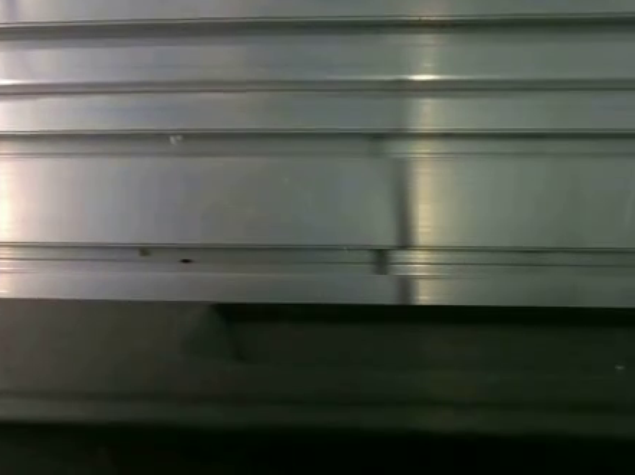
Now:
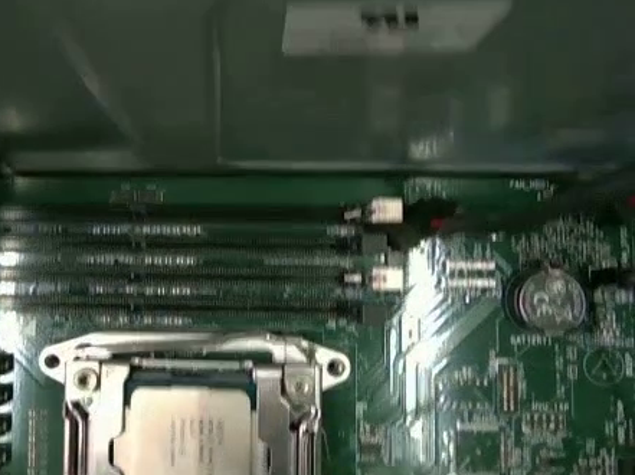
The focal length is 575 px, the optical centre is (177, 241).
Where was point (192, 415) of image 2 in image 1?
out of view
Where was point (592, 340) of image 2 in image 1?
out of view
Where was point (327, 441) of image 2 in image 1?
out of view
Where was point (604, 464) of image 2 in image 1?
out of view
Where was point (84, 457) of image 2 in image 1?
out of view
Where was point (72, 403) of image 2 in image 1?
out of view
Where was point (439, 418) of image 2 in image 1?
out of view
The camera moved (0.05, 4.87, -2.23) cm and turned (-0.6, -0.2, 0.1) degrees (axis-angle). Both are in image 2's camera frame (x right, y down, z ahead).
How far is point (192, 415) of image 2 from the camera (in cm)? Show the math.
In image 1: out of view, so can't triangulate
Depth ≈ 18.1 cm
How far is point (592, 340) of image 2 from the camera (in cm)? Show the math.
In image 1: out of view, so can't triangulate
Depth ≈ 18.1 cm
